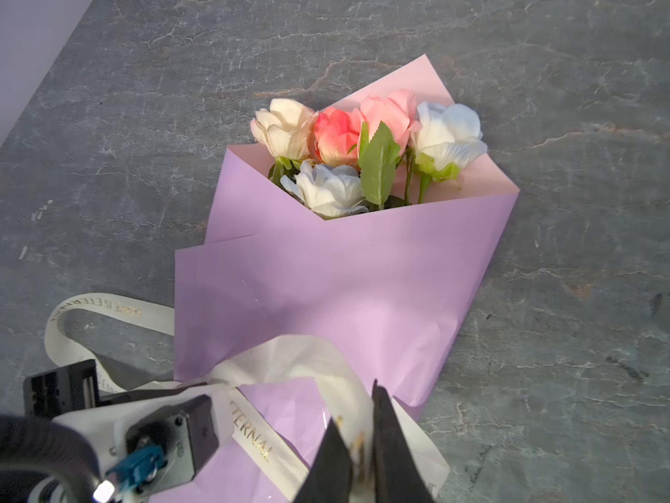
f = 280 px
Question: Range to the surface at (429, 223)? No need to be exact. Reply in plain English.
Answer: Estimated at 204 millimeters.

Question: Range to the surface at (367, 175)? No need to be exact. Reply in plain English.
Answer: Estimated at 217 millimeters.

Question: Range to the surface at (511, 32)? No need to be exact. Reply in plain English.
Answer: Estimated at 286 millimeters.

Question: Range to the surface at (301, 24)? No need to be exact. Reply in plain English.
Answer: Estimated at 373 millimeters.

